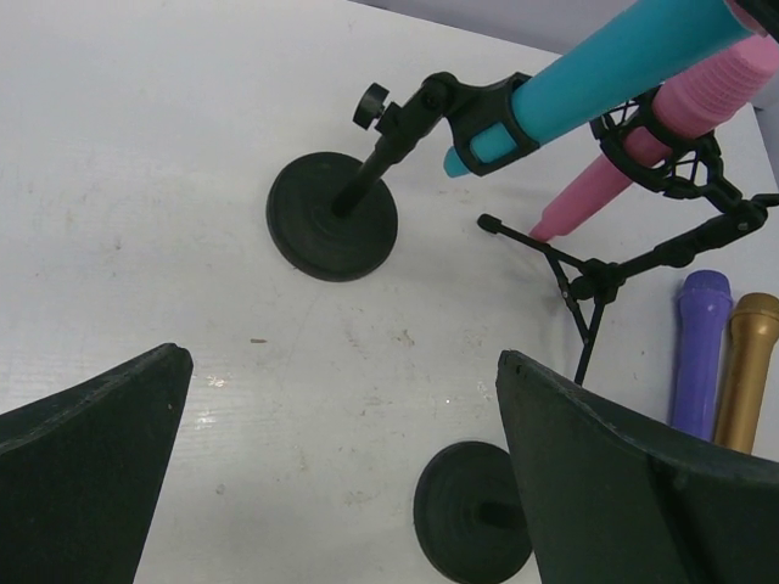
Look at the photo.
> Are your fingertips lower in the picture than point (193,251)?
yes
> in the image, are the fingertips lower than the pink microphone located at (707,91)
yes
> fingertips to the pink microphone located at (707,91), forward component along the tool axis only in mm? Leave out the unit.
213
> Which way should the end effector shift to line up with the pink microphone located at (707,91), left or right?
right
